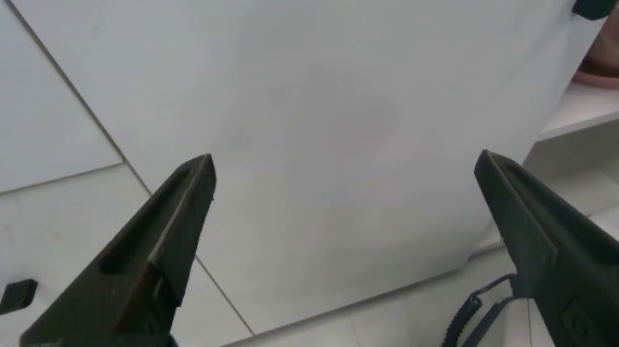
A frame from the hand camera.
- How much distance separates the camera from the surface at (529, 111) (cm)?
- That's 31.4 cm.
- How much distance separates the camera from the surface at (439, 224) (cm)?
- That's 44.5 cm.
- How much distance separates the camera from the surface at (423, 147) (cm)?
- That's 30.7 cm.
- How much distance separates the camera from the surface at (290, 114) (cm)?
- That's 23.5 cm.
- How much distance separates the camera from the surface at (487, 251) (cm)?
- That's 73.0 cm.
- How much distance separates the camera from the surface at (618, 298) (cm)?
- That's 6.6 cm.
- I'd like the distance from the camera to the surface at (31, 293). Answer in cm.
- It's 30.1 cm away.
